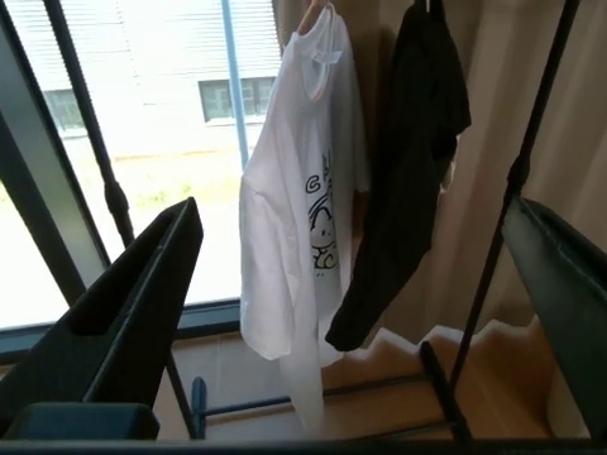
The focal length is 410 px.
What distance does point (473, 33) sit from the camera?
77.3 centimetres

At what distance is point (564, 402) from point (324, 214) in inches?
35.19

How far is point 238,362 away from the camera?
1420 millimetres

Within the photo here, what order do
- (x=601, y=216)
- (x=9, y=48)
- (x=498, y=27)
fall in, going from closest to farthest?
(x=498, y=27)
(x=9, y=48)
(x=601, y=216)

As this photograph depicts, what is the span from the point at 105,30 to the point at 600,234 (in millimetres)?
1421

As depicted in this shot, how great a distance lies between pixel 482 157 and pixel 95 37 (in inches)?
37.15

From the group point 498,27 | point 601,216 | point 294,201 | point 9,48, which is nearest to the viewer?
point 294,201

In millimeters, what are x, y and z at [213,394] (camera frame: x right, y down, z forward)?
(-284, 534, 1319)

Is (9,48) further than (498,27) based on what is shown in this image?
Yes

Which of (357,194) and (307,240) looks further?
(357,194)

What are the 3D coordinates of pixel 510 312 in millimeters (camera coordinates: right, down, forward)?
(719, 296, 1377)

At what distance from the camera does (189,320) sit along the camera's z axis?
4.977 feet

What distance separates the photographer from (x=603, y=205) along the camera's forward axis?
1103mm

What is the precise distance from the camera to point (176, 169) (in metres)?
1.128

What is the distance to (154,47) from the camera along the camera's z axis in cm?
92.0

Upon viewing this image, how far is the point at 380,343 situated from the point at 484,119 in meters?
0.829

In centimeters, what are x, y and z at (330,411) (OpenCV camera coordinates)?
(8.5, 55.3, 122.4)

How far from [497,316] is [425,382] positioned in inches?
14.41

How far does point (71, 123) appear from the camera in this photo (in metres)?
1.072

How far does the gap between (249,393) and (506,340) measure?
0.901 meters

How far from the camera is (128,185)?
3.731ft

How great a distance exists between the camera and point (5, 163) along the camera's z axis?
0.956 meters
